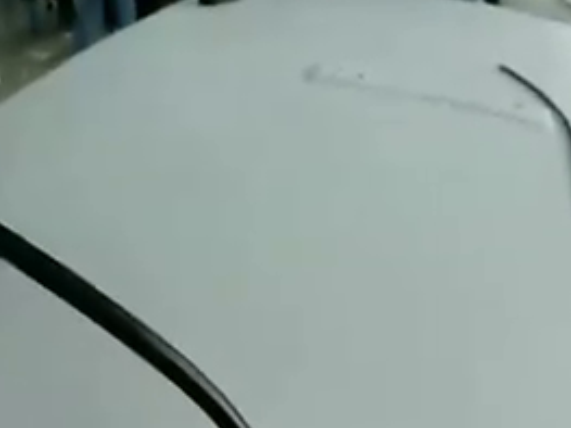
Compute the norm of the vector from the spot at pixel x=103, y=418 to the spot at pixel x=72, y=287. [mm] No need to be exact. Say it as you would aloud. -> One hundred seventy-eight millimetres.
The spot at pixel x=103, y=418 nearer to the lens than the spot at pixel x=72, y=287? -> No.
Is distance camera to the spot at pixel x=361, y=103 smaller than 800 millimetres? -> Yes.
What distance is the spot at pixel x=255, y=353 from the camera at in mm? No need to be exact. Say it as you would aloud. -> Two hundred sixty-two millimetres.
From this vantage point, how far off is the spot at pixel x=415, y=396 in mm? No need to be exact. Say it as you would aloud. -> Two hundred thirty-three millimetres.
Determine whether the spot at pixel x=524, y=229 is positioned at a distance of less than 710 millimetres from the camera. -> Yes.
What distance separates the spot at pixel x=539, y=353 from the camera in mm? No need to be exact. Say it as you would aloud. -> Two hundred forty-seven millimetres.
